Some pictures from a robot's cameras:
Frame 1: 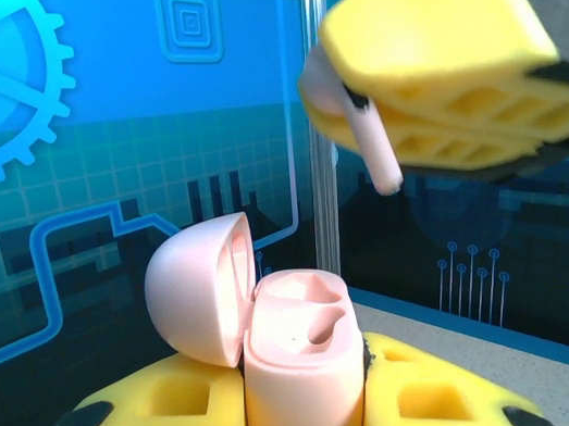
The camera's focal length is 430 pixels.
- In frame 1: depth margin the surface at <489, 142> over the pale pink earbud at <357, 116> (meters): 0.021
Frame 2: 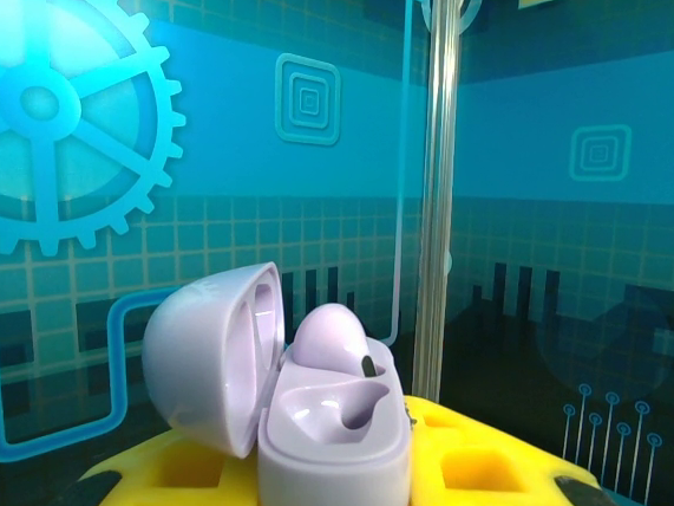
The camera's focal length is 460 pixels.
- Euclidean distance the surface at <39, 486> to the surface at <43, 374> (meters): 0.117
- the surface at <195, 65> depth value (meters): 0.529
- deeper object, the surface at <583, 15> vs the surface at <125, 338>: surface at <583, 15>
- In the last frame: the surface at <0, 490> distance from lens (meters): 0.439
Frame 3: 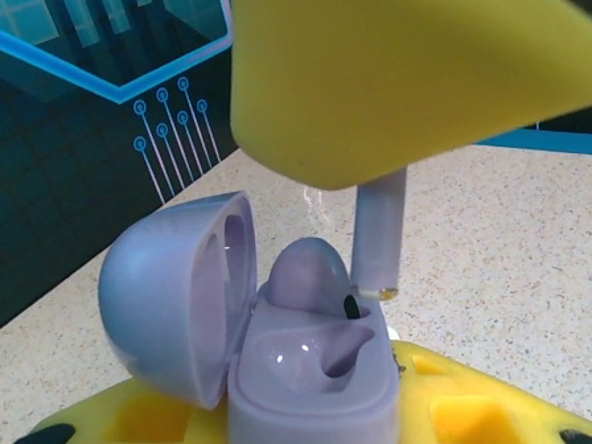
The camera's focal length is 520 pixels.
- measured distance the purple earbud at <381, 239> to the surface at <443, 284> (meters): 0.395
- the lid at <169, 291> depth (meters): 0.056
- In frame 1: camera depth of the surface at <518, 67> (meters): 0.070
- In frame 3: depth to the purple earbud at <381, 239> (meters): 0.063
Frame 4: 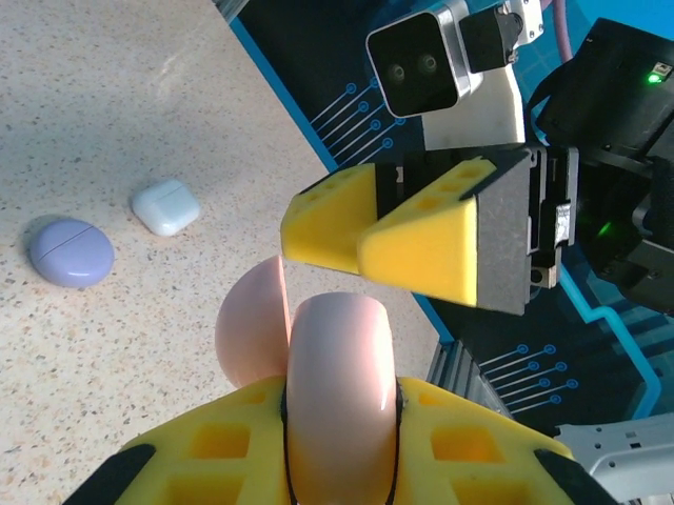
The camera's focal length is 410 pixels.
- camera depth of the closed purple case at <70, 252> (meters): 0.267
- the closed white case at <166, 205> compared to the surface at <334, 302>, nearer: surface at <334, 302>
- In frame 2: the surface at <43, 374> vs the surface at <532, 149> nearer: surface at <43, 374>
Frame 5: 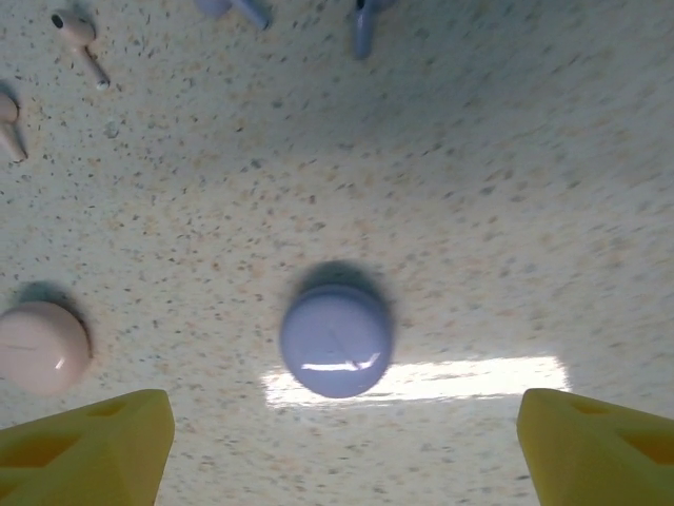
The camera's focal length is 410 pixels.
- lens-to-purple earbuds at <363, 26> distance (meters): 0.152
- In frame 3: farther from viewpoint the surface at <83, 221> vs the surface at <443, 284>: surface at <83, 221>
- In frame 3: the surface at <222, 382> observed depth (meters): 0.062
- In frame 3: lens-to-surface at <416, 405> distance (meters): 0.065
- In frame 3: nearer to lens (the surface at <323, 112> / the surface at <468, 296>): surface at <323, 112>
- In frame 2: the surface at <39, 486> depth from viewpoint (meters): 0.461
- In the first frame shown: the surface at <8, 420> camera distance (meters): 0.518
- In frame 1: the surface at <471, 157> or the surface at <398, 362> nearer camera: surface at <398, 362>
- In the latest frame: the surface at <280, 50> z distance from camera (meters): 0.168
